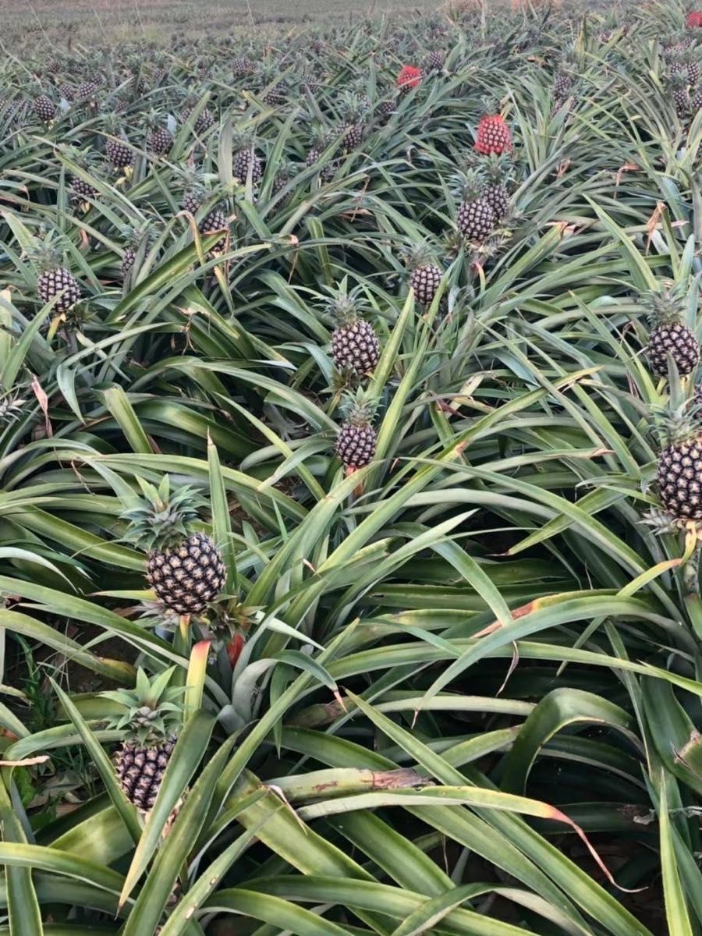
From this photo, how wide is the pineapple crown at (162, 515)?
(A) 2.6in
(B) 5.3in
B
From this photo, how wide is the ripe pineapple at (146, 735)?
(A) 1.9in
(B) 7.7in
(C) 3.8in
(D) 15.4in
C
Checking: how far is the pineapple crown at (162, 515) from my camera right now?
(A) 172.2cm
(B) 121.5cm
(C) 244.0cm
A
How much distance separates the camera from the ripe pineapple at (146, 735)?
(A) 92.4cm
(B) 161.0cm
B
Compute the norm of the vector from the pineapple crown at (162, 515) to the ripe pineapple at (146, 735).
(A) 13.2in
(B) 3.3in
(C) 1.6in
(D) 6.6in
A
